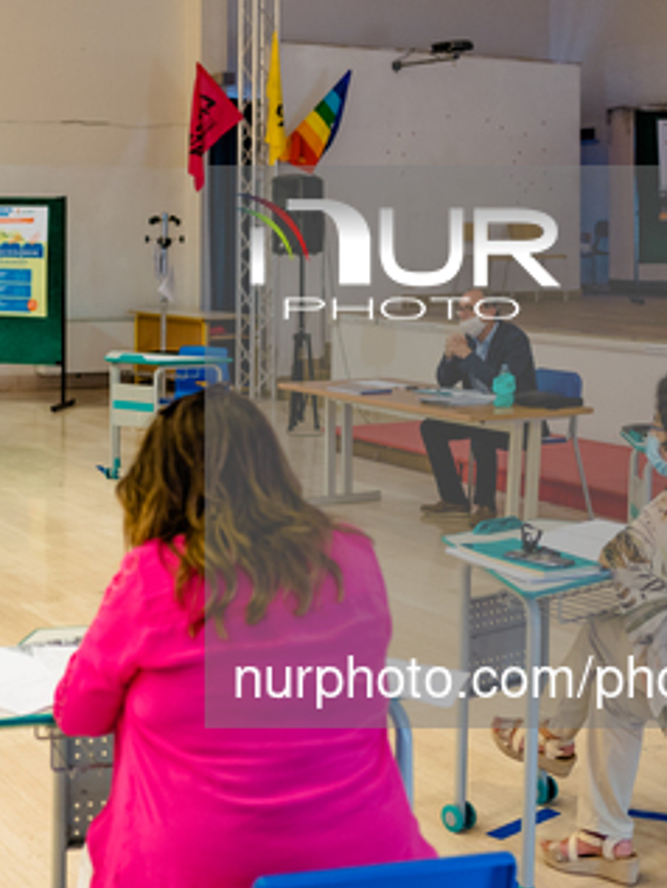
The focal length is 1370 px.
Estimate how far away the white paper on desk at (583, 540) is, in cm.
292.4
